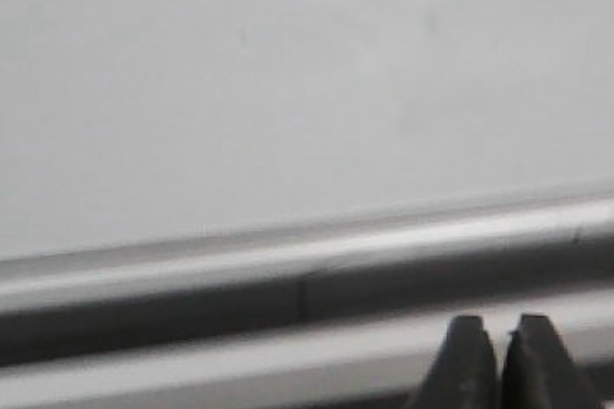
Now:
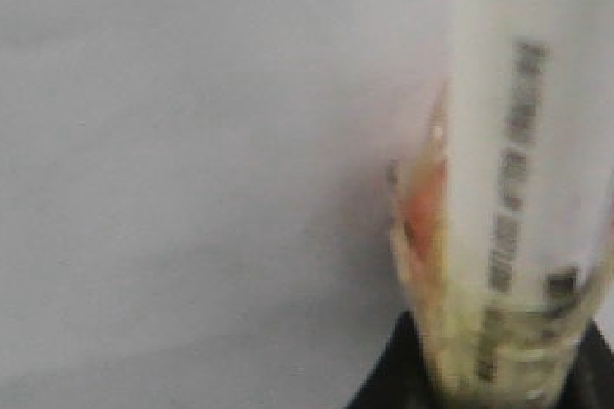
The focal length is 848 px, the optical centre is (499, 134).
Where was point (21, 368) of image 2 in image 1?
out of view
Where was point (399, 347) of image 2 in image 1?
on the gripper
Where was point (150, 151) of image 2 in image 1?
out of view
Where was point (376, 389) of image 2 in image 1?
on the gripper
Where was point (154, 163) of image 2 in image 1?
out of view
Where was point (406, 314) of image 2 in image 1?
on the gripper
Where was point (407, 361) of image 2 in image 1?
on the gripper
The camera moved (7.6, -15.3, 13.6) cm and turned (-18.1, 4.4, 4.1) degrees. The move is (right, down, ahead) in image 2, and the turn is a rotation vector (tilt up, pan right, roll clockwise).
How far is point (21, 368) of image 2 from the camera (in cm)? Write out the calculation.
Match in image 1: out of view, so can't triangulate
Depth by eye ≈ 11.5 cm
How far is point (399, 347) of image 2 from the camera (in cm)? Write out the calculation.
Match in image 1: it moves with the camera, so can't triangulate
Depth by eye ≈ 10.0 cm
